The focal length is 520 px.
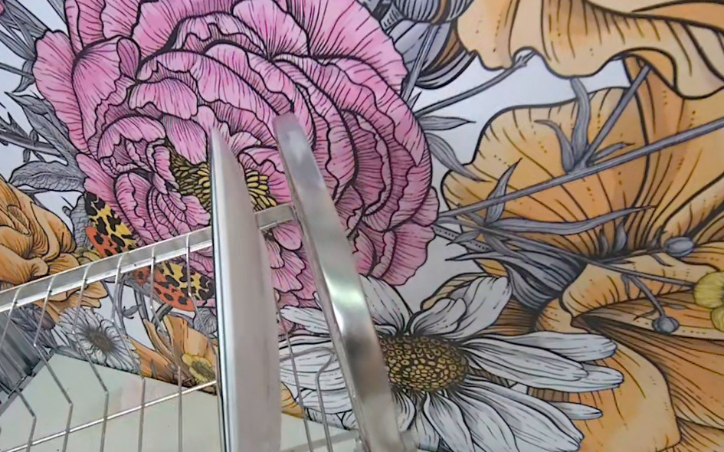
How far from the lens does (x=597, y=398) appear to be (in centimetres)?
43.6

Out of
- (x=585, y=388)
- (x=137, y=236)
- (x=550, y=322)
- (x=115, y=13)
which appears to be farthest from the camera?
(x=137, y=236)

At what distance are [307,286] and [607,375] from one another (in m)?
0.26

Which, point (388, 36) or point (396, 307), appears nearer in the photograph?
point (388, 36)

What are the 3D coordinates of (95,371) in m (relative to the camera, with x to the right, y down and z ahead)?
(-0.354, 0.182, 0.639)

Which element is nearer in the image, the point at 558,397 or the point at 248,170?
the point at 248,170

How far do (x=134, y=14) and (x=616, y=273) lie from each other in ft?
1.22

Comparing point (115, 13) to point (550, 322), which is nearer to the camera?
point (115, 13)

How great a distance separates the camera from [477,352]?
1.474 feet

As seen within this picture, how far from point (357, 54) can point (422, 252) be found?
0.486ft

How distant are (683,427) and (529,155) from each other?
26.5 centimetres

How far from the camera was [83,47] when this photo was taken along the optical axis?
39.3cm

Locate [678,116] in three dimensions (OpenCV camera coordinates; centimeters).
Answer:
(16.8, -5.2, 29.9)

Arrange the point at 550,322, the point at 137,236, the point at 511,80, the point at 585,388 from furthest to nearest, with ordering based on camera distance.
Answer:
the point at 137,236
the point at 585,388
the point at 550,322
the point at 511,80

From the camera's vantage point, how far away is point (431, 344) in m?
0.46

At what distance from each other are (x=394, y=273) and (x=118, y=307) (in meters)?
0.37

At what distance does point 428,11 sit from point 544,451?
401 mm

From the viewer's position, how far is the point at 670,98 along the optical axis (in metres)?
0.30

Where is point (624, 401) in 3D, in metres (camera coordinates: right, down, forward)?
(0.214, 0.138, 0.431)

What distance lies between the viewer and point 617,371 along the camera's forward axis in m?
0.41

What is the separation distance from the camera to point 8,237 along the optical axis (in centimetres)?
58.9

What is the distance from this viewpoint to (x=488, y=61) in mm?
313

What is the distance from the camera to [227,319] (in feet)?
0.49
